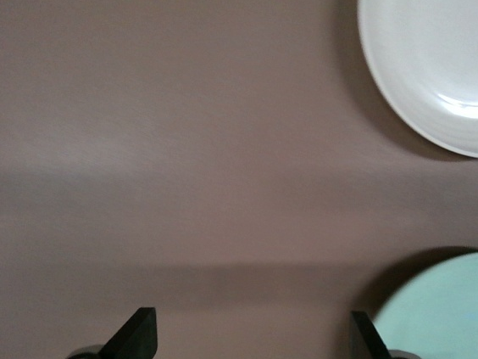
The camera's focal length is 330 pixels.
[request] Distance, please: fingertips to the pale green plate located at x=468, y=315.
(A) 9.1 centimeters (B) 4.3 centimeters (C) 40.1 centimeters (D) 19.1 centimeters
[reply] D
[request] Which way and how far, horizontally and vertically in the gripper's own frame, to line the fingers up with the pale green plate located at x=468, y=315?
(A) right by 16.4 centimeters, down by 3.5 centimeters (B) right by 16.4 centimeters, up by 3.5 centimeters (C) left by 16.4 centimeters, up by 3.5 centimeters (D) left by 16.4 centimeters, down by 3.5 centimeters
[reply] A
